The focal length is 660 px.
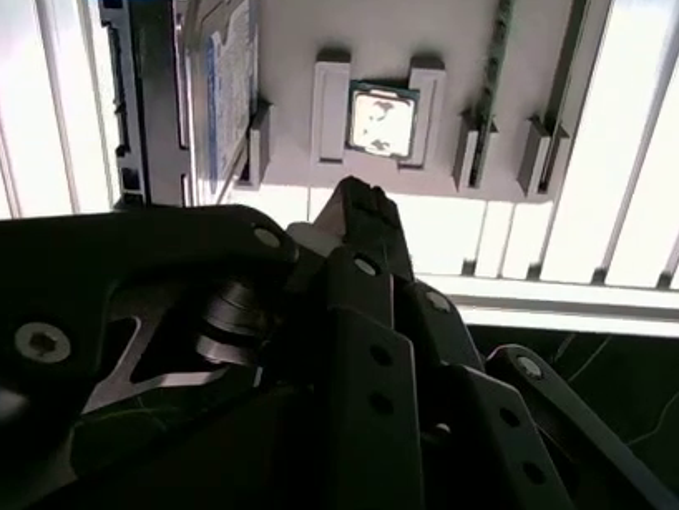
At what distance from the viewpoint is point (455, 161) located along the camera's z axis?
0.362 metres

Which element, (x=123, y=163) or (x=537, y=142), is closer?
(x=123, y=163)

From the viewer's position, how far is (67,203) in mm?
392

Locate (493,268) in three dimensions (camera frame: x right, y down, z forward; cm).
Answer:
(9.5, 0.8, 40.8)

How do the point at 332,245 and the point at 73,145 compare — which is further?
the point at 73,145

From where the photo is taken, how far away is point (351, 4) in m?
0.323

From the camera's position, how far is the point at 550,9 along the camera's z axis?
0.323 meters

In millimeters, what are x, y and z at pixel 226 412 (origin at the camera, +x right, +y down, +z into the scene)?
(-14, 20, 82)

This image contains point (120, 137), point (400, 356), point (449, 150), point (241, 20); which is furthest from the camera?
point (449, 150)

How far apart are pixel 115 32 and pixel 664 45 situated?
0.905 feet

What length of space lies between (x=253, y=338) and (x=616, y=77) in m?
0.301

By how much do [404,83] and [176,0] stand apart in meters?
0.177

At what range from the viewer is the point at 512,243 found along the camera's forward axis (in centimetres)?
39.9

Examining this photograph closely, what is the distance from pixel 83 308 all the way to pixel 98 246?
1.4cm

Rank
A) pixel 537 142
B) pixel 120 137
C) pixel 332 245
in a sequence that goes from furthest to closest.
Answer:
pixel 537 142 > pixel 120 137 > pixel 332 245

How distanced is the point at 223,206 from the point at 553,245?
31.9cm

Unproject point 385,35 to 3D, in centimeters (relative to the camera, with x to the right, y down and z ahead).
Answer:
(2.3, -10.9, 33.1)

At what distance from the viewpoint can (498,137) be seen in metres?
0.356

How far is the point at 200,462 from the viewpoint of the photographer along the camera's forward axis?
7.3 cm

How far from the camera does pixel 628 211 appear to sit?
385 millimetres

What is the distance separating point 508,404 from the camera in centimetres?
10.0

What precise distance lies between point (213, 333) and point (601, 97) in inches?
12.01

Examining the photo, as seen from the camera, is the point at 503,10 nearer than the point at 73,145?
Yes
